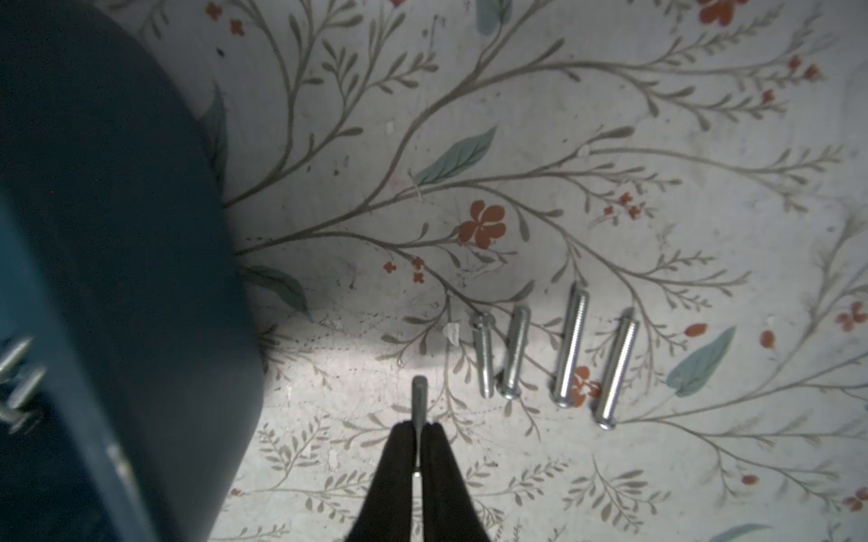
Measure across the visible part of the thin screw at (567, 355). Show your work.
Real span ≈ 4.6 cm
Opposite edges: (560, 406), (578, 284)
Span in the image = sqrt((578 - 560)^2 + (406 - 284)^2) = 123 px
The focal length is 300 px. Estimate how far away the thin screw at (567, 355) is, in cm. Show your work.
Distance from the camera = focal length * real span / span in the image = 300 * 4.6 / 123 = 11.2 cm
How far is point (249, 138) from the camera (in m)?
0.095
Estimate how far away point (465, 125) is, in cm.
9.6
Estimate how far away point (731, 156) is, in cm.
10.2
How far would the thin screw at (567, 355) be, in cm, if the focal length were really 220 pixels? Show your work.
Distance from the camera = focal length * real span / span in the image = 220 * 4.6 / 123 = 8.2 cm
